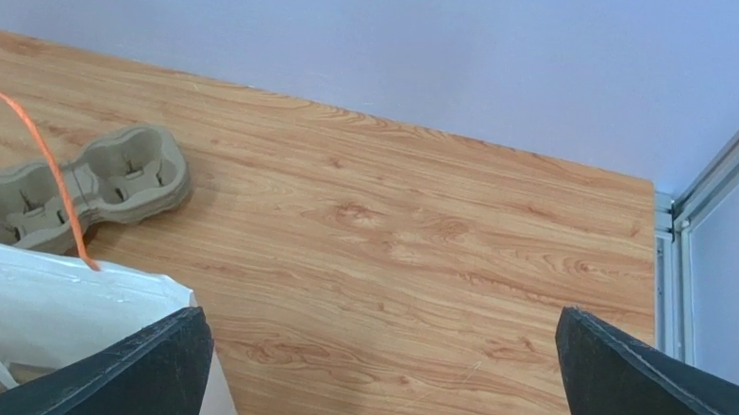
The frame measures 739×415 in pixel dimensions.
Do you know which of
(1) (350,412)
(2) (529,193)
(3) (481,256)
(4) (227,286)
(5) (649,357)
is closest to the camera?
(5) (649,357)

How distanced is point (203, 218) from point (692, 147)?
0.577 metres

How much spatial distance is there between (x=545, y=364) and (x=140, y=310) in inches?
16.46

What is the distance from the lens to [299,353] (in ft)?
2.022

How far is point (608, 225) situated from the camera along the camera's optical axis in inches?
28.78

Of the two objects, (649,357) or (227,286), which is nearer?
(649,357)

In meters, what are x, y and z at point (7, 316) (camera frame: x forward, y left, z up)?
(0.438, 0.261, -0.079)

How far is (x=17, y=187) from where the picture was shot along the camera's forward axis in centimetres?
64.1

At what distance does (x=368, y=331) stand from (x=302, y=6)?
361 millimetres

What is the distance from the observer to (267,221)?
700mm

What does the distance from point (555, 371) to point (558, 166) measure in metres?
0.274

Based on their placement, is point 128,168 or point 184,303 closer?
point 184,303

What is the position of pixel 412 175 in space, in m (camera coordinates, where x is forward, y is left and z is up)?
(0.750, -0.054, 0.037)

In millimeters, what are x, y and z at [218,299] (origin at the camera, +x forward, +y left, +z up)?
(642, 159, -98)

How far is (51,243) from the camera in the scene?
598 mm

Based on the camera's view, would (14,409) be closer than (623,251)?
Yes

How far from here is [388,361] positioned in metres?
0.617

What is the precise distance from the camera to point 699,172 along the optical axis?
74.2cm

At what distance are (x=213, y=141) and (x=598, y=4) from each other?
18.03 inches

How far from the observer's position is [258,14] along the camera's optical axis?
27.94 inches

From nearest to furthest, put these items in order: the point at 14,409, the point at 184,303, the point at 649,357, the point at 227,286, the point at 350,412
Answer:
the point at 14,409 → the point at 649,357 → the point at 184,303 → the point at 350,412 → the point at 227,286

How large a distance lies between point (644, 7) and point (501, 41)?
5.62 inches

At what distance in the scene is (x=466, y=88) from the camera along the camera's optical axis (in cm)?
72.4
